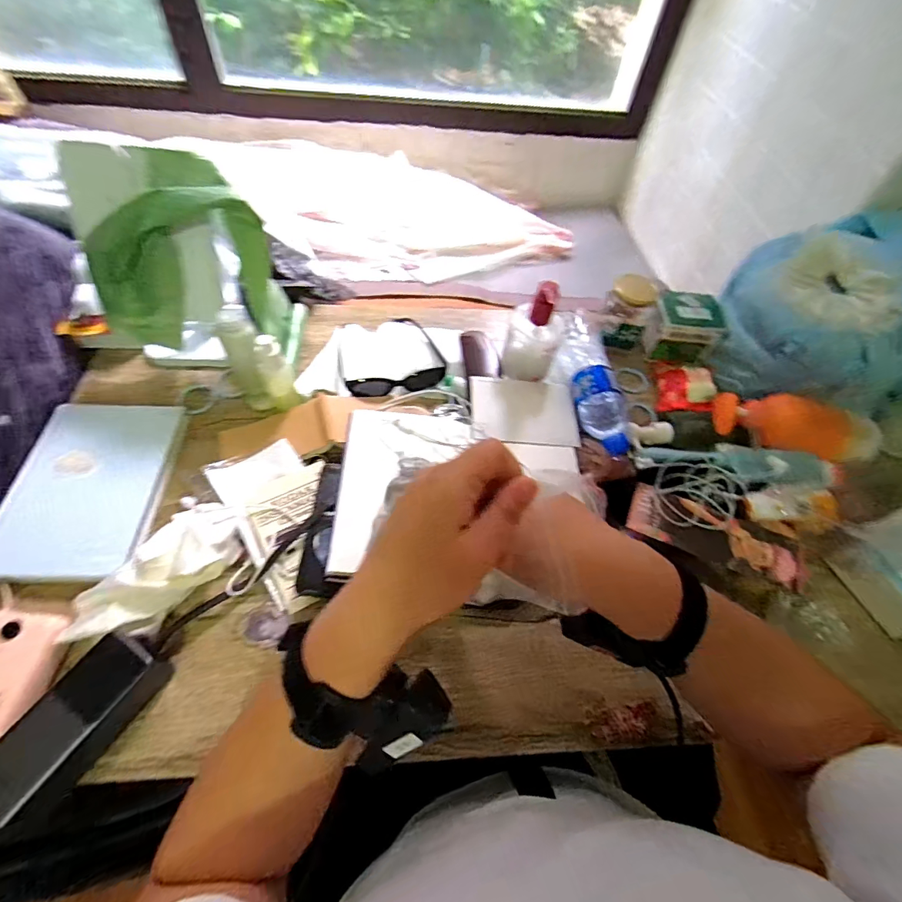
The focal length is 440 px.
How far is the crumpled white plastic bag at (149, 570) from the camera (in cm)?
42.6
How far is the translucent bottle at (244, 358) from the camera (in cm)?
51.2
